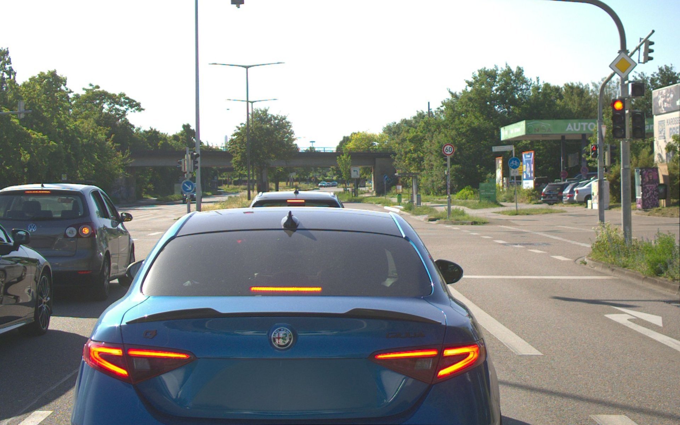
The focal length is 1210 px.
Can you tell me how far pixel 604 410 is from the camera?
8.56 meters

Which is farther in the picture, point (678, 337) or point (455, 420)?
point (678, 337)

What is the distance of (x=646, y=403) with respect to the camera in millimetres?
8778

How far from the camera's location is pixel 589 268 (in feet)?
76.6

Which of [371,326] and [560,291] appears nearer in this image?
[371,326]

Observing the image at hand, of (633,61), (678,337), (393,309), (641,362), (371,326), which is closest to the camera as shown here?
(371,326)

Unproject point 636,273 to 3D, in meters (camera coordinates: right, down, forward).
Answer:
(5.19, 1.12, 21.05)

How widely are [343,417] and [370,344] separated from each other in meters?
0.30

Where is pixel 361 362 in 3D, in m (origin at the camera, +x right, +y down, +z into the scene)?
(0.09, 0.58, 4.58)

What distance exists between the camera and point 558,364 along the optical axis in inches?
423

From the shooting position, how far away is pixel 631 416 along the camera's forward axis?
8238 mm

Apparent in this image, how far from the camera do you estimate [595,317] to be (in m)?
14.9

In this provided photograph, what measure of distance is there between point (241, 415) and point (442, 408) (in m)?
0.77

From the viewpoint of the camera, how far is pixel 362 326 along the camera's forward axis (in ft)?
14.8

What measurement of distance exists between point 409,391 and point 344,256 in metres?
0.88

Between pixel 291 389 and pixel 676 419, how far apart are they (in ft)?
14.3

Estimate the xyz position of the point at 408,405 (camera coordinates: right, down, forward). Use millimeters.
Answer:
(271, 745, 4616)

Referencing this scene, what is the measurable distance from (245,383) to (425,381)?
2.24 feet

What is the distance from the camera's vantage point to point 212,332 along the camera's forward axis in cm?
459

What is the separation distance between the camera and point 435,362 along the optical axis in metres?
4.57

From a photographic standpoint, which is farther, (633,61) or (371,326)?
(633,61)

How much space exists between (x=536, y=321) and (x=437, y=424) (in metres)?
9.96

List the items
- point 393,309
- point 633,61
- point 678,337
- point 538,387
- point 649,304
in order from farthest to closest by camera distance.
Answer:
point 633,61, point 649,304, point 678,337, point 538,387, point 393,309
